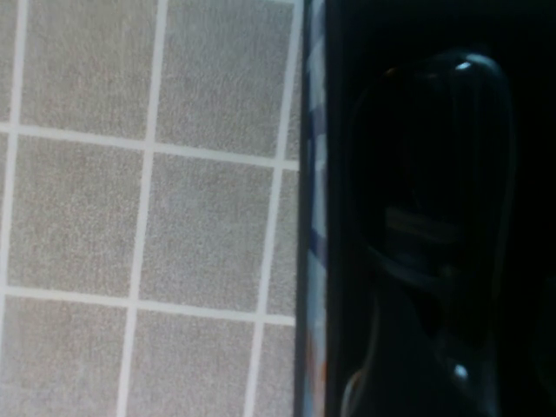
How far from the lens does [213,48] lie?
17.1 cm

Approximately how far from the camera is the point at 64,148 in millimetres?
171

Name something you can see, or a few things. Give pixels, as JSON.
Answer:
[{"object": "glasses", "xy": [435, 182]}]

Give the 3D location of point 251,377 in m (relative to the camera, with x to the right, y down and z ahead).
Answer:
(-0.008, 0.054, 0.180)

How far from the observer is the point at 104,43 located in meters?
0.170

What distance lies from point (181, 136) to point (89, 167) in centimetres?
3.1

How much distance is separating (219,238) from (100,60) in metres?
0.069

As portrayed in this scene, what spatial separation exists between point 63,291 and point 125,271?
0.021m

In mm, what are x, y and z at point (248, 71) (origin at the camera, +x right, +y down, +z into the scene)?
(-9, -48, 172)

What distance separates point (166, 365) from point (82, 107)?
8.9cm

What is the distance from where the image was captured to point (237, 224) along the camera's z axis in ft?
0.577

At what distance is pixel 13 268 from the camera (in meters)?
0.173

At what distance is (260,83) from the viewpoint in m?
0.173

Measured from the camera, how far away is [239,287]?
0.177m

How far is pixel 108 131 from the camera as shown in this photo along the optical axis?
0.172 metres
